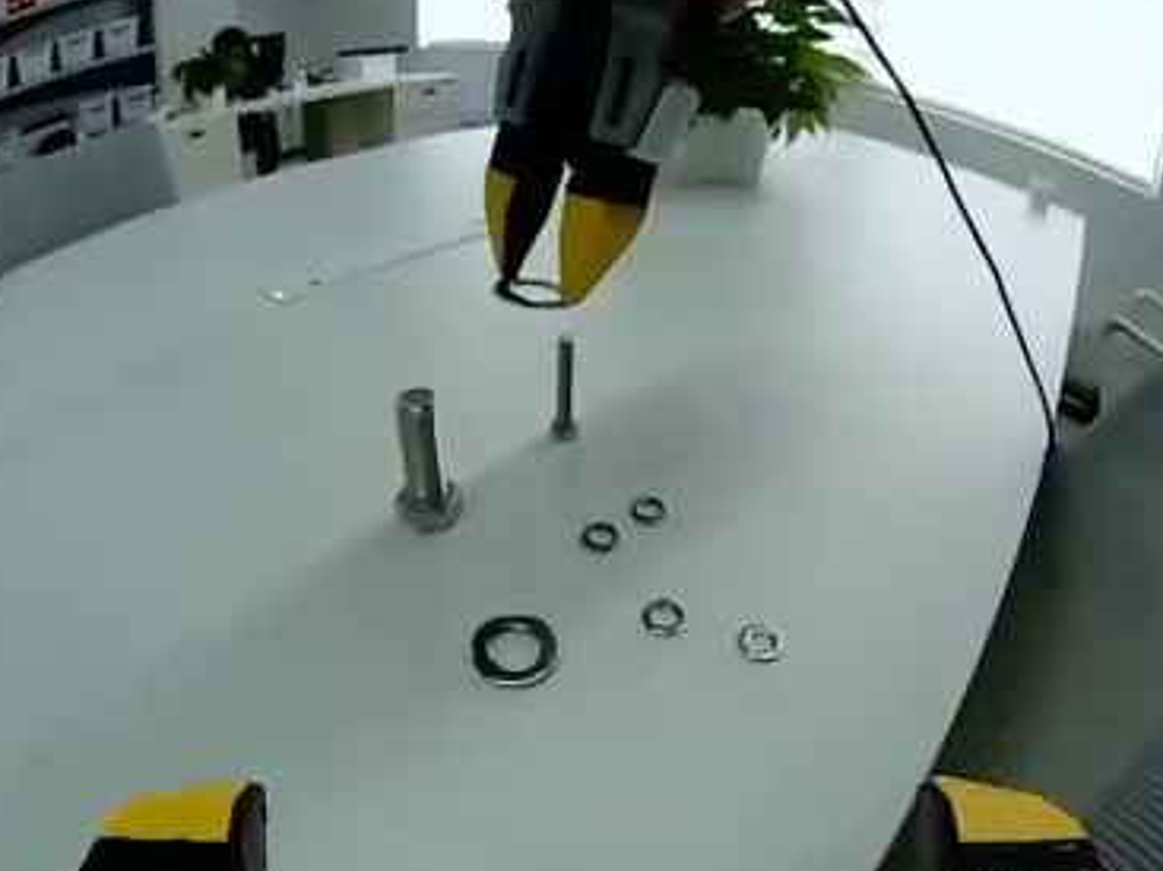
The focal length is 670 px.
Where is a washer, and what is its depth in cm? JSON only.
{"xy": [495, 628], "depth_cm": 27.3}
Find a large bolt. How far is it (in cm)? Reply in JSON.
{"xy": [426, 505], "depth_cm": 31.5}
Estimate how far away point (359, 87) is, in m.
2.70
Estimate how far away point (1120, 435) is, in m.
0.35
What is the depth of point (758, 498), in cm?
34.6
